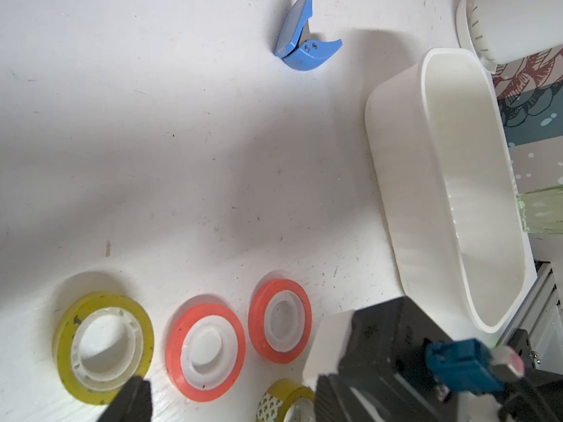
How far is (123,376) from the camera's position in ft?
0.510

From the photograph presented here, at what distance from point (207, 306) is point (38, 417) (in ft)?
0.317

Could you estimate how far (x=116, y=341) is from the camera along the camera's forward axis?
0.552ft

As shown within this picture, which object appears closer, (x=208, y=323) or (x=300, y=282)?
(x=208, y=323)

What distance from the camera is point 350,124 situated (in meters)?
0.328

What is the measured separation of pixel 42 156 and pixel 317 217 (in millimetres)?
203

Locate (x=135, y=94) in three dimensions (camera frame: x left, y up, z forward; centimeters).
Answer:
(8.9, 6.6, 18.7)

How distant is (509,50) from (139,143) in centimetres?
54.9

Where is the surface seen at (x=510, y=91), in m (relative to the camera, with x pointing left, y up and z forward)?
(-0.419, 0.209, 0.672)

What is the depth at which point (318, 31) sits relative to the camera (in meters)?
0.310

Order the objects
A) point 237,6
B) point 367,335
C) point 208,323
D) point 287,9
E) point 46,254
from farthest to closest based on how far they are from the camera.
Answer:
point 287,9, point 237,6, point 208,323, point 46,254, point 367,335

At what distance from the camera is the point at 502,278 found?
1.313 feet

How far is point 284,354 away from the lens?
23.8 cm

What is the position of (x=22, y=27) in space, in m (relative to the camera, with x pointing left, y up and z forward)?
(0.133, 0.089, 0.149)

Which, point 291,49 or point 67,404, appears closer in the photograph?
point 67,404

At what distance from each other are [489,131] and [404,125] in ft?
0.520

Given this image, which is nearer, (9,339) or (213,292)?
(9,339)

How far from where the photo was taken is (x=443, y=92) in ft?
1.316

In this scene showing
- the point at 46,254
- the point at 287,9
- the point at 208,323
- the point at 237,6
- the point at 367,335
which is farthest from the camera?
the point at 287,9

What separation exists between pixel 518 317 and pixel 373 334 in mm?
563

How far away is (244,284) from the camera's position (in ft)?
0.746

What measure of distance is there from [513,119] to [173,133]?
702 mm

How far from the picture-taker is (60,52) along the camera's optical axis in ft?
0.525
